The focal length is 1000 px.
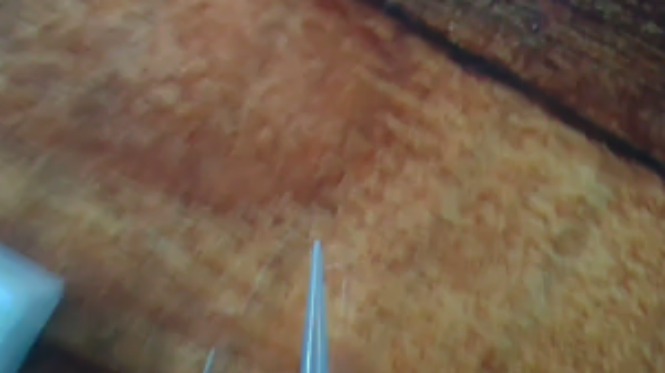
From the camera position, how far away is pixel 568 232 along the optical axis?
1.076 ft

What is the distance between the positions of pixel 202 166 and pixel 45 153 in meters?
0.052

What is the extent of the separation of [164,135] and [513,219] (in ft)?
0.389

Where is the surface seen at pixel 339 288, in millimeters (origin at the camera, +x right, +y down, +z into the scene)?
(2, 34, 330)

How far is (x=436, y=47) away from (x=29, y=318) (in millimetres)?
157

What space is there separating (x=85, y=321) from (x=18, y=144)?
6.3 cm

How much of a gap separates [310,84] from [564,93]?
0.272 feet

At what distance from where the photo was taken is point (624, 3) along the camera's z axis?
327 mm

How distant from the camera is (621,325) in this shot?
1.075ft

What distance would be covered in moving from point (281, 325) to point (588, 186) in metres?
0.111

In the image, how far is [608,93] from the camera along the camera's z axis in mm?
328

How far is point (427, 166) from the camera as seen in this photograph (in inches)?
12.94

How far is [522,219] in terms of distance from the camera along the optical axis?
1.077 ft

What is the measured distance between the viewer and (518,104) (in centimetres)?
32.8

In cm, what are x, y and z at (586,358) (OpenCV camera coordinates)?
(8.4, 5.7, 32.8)

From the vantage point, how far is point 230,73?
1.083 ft

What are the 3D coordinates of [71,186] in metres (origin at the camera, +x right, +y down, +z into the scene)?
(-0.087, 0.000, 0.331)

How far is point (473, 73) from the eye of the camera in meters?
0.328
